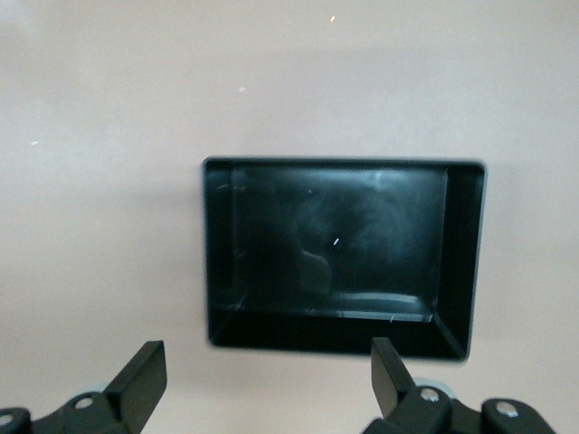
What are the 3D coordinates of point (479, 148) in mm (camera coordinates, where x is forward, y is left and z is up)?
(466, -252, 93)

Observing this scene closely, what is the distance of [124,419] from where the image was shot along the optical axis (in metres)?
0.113

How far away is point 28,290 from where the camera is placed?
1.877 ft

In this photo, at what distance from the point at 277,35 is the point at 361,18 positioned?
4.47 inches

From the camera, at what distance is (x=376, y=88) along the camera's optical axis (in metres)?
0.468

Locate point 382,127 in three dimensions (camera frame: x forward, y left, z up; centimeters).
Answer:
(47.5, -12.3, 12.3)

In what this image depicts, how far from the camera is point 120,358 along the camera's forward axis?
1.881 feet

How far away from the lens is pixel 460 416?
100 mm

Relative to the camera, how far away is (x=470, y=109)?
46.0cm

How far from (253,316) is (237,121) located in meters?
0.286

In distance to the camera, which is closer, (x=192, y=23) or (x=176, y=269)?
(x=192, y=23)

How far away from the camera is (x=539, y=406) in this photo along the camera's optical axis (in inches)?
20.03

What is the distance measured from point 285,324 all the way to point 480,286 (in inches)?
11.14

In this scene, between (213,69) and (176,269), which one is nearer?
(213,69)

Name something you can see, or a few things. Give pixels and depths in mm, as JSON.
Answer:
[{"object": "box", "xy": [342, 255], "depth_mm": 508}]

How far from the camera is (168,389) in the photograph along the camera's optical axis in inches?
22.51

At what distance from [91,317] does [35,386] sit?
0.175m

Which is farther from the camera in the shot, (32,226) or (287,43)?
(32,226)
